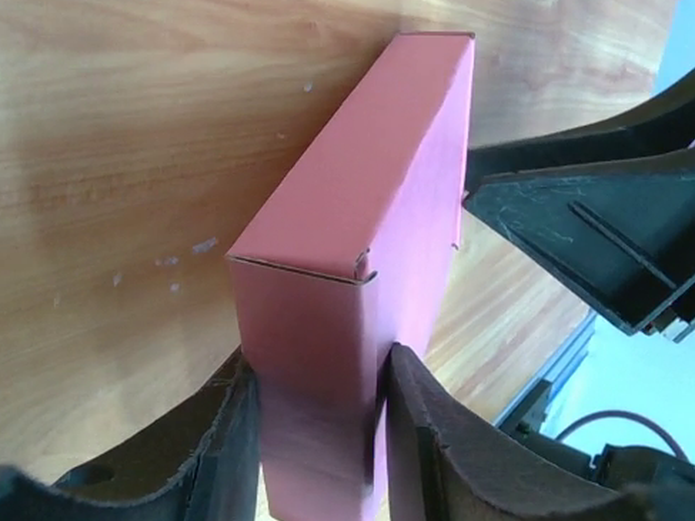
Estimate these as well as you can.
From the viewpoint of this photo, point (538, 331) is 51.0 centimeters away.
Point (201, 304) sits 16.3 centimeters from the camera.
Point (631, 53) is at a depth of 48.8 centimeters.
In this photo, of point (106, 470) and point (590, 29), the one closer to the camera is point (106, 470).
